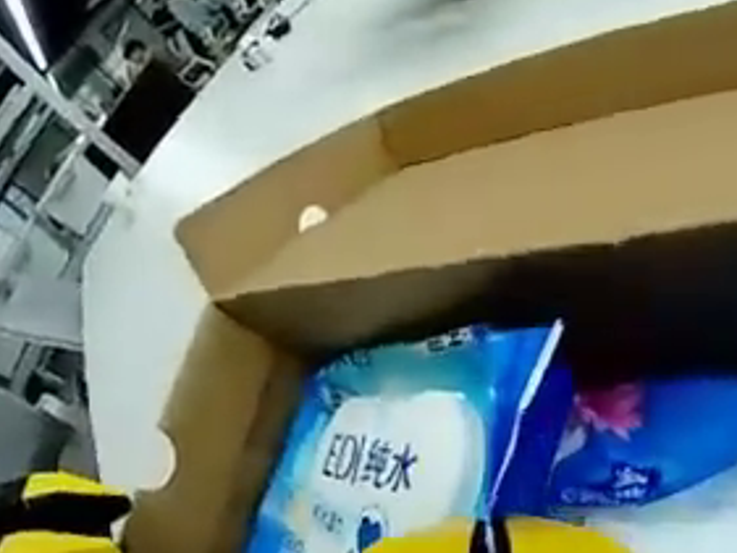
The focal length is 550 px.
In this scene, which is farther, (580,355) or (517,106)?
(517,106)

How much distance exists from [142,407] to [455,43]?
0.451m

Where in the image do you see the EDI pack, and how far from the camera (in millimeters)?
(397, 470), 163 millimeters

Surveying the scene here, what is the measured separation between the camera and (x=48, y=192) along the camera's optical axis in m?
1.895

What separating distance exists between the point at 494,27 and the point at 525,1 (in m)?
0.037

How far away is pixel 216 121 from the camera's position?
100.6 cm

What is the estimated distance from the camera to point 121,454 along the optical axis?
0.492 m

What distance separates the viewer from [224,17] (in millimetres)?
5294

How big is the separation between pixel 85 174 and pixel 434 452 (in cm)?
219.3

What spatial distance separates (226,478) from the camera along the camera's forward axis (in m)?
0.229

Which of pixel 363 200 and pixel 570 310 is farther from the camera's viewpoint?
pixel 363 200

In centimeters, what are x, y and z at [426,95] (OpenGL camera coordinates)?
(2.9, 10.0, -29.4)

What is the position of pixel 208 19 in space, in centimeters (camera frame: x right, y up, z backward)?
(-182.3, 267.8, -530.2)

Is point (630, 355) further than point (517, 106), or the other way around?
point (517, 106)

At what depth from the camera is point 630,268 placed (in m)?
0.110

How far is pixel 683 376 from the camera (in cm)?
12.6

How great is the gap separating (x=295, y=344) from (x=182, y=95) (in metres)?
2.819

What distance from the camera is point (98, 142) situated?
6.311 ft
